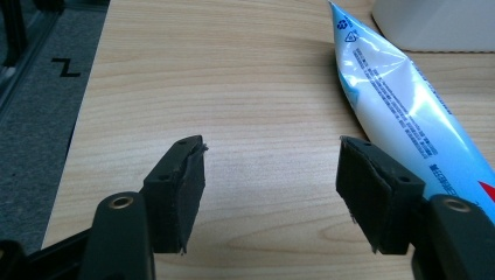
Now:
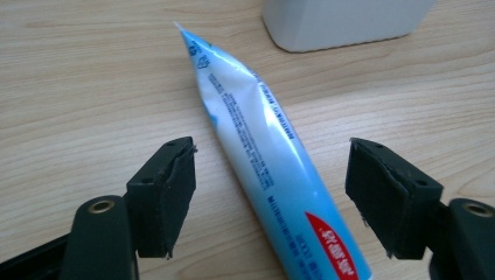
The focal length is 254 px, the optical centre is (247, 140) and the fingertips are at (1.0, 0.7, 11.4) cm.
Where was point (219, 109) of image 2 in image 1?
[360, 82]
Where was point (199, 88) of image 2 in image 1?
[339, 61]
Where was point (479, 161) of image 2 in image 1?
out of view
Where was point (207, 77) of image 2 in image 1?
[352, 51]
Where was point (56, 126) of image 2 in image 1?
[190, 78]
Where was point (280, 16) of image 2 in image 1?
[400, 15]
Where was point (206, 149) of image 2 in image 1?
[333, 122]
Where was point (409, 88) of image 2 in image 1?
out of view
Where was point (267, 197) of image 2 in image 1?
[429, 165]
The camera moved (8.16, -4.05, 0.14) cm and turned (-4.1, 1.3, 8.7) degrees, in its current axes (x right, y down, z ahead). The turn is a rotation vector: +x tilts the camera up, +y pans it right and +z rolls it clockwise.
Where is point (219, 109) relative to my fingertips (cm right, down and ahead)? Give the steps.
In image 1: (360, 82)
Lens distortion: small
Without the rotation = (360, 82) rotated by (4.1, -1.3, -8.7) degrees = (344, 47)
Disparity in x = 344 - 219 = 125 px
Pixels from centre = 344 - 247 = 97 px
Depth = (focal length · move right - pixels from centre · move ahead) / disparity = (254 · 8.16 - 97 · 0.14) / 125 = (2072.64 - 13.58) / 125 = 2059.06 / 125 = 16.5 cm
Right of the camera = (x - centre x) · depth / focal length = (219 - 247) · 16.5 / 254 = -1.8 cm
Down from the camera = (y - centre y) · depth / focal length = (109 - 140) · 16.5 / 254 = -2.0 cm
From the fingertips = (right, down, depth) - fingertips = (-1.8, -2.0, 16.5) - (1.0, 0.7, 11.4) = (-2.8, -2.7, 5.1) cm
Would closing now pinch that exact spot? no
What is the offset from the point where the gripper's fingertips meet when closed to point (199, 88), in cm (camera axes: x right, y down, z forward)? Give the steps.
In image 1: (339, 61)
Lens distortion: small
Without the rotation = (339, 61) rotated by (4.1, -1.3, -8.7) degrees = (320, 28)
Disparity in x = 320 - 199 = 121 px
Pixels from centre = 320 - 247 = 73 px
Depth = (focal length · move right - pixels from centre · move ahead) / disparity = (254 · 8.16 - 73 · 0.14) / 121 = (2072.64 - 10.22) / 121 = 2062.42 / 121 = 17.0 cm
Right of the camera = (x - centre x) · depth / focal length = (199 - 247) · 17.0 / 254 = -3.2 cm
Down from the camera = (y - centre y) · depth / focal length = (88 - 140) · 17.0 / 254 = -3.5 cm
From the fingertips = (right, down, depth) - fingertips = (-3.2, -3.5, 17.0) - (1.0, 0.7, 11.4) = (-4.2, -4.2, 5.6) cm
Would closing now pinch that exact spot? no
